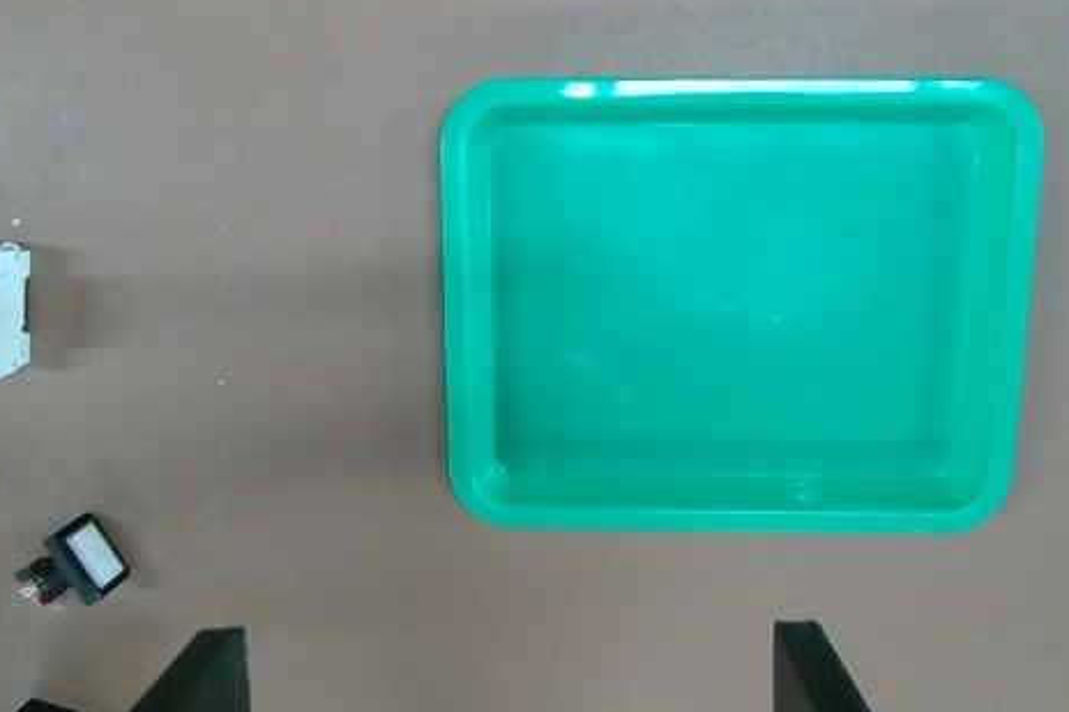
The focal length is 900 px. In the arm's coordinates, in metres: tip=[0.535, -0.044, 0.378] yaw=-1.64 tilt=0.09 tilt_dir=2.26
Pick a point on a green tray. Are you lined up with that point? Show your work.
Green tray: at (740, 298)
Where the gripper would land: (585, 302)
Offset right in the picture ≈ 0.092 m
Offset up in the picture ≈ 0.002 m
Picture right, in the arm's axes = (cos(yaw), sin(yaw)) = (cos(-1.64), sin(-1.64)) = (-0.069, -0.998)
Picture up, in the arm's axes = (-sin(yaw), cos(yaw)) = (0.998, -0.069)
Move = offset right · picture right + offset up · picture up = 0.092 · (-0.069, -0.998) + 0.002 · (0.998, -0.069) = (-0.004, -0.092) m
New position = tip + move = (0.535, -0.044) + (-0.004, -0.092) = (0.531, -0.136) m
Distance to move = √((-0.004)² + (-0.092)²) = 0.092 m
Lined up (within 0.02 m)? 0.092 ≥ 0.02, so no
